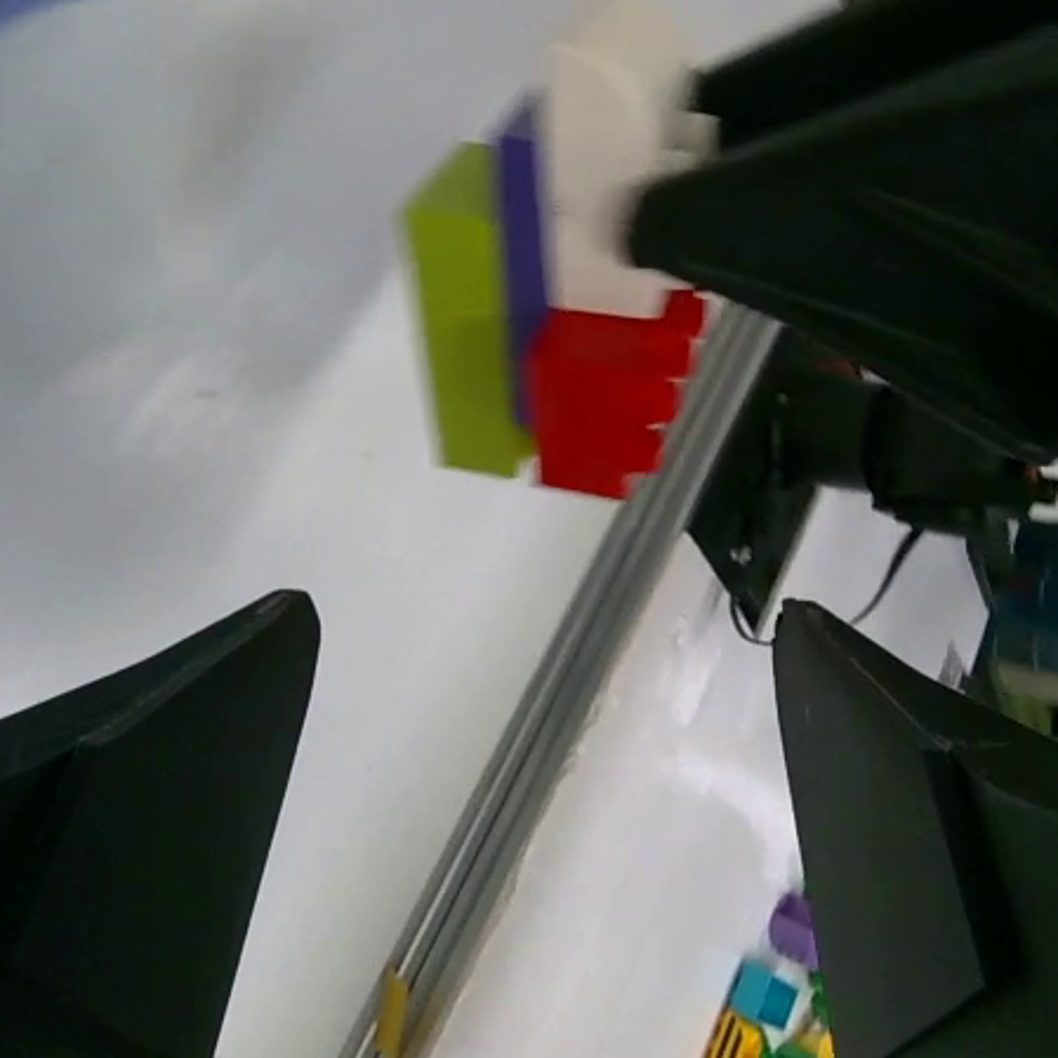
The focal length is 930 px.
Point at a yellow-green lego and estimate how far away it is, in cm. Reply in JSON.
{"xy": [453, 225], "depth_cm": 16.7}
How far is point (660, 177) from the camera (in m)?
0.15
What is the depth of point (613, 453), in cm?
17.4
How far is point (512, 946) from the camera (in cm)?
41.5
